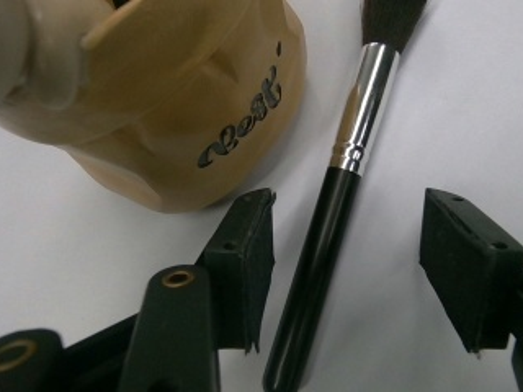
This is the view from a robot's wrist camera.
> Need to know how long the silver ferrule is before moving on. Reply in plain English.
It's 4 cm long.
> Which sits in front relative to the camera, the black makeup brush or the tan pouch? Reply in plain English.
The tan pouch is the nearer one.
